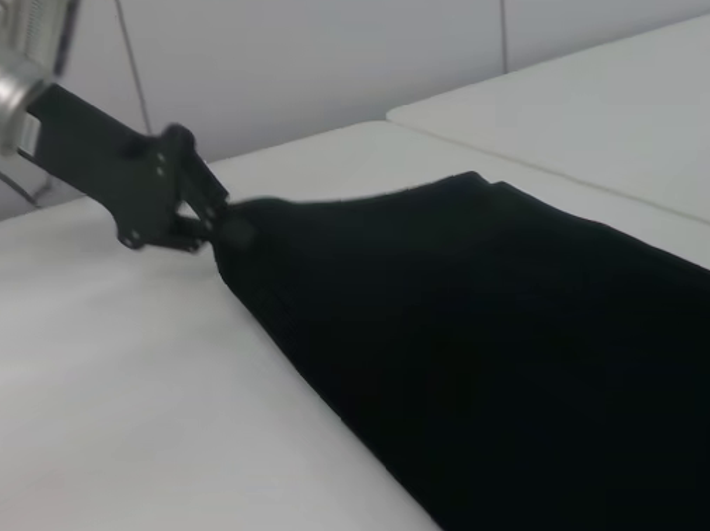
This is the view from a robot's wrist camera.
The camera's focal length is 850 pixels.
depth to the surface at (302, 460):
37 cm
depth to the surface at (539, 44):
97 cm
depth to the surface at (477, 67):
95 cm
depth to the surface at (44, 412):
43 cm
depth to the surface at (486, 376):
40 cm
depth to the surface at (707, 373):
38 cm
